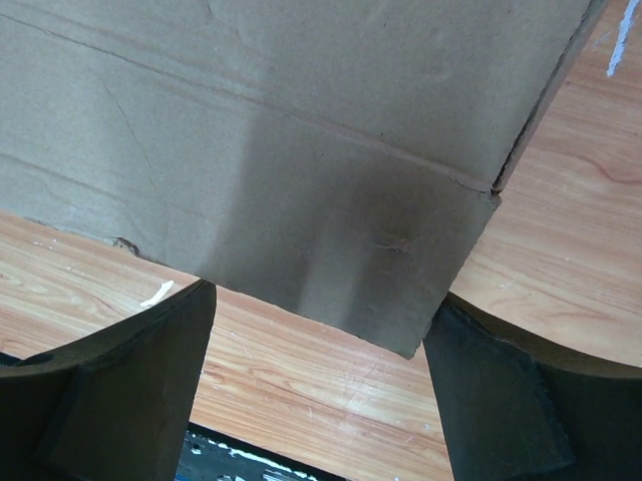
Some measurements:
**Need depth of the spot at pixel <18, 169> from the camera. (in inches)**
4.9 in

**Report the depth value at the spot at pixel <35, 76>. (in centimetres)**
11.2 cm

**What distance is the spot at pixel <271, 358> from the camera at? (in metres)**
0.239 m

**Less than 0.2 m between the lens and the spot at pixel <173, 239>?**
yes

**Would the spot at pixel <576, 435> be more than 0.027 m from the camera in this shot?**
yes

